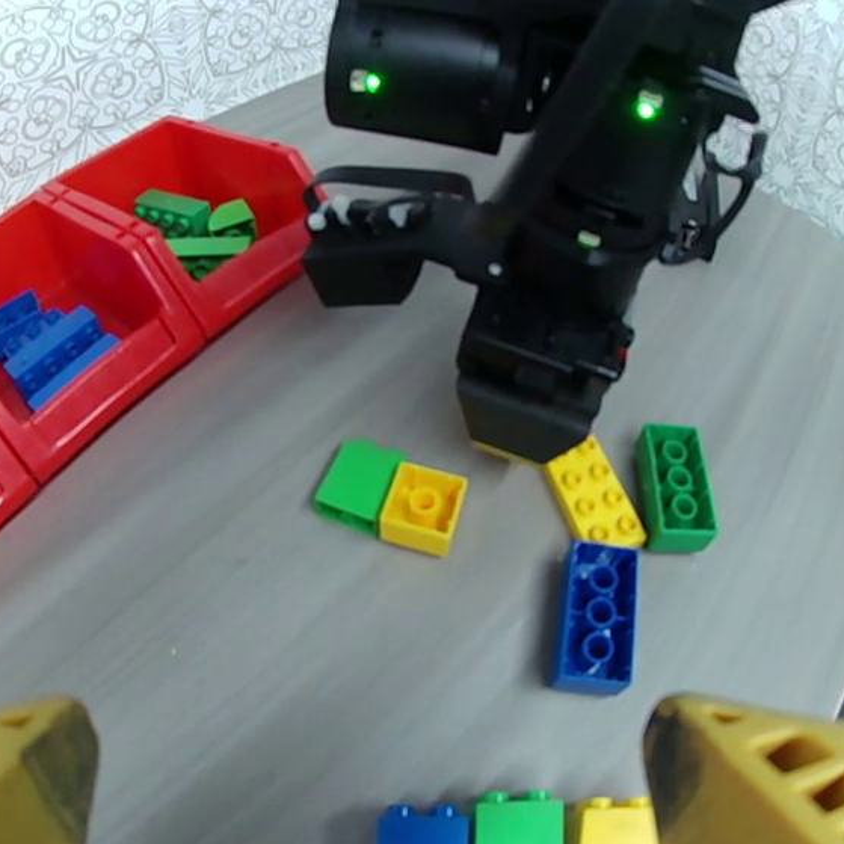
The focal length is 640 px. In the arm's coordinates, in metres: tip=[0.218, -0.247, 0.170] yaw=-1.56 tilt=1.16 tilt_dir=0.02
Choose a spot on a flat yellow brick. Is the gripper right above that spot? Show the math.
Flat yellow brick: at (595, 491)
Going straight down, the gripper lands at: (374, 823)
Offset right in the image ≈ 0.111 m
Offset up in the image ≈ 0.145 m
Image right, in the arm's axes = (cos(yaw), sin(yaw)) = (cos(-1.56), sin(-1.56)) = (0.011, -1.000)
Image up, in the arm's axes = (-sin(yaw), cos(yaw)) = (1.000, 0.011)
Move = offset right · image right + offset up · image up = 0.111 · (0.011, -1.000) + 0.145 · (1.000, 0.011) = (0.146, -0.109) m
Goal = tip + move = (0.218, -0.247) + (0.146, -0.109) = (0.364, -0.356) m
Length of the move = √(0.146² + (-0.109)²) = 0.182 m
Lined up (within 0.02 m)? 0.182 ≥ 0.02, so no
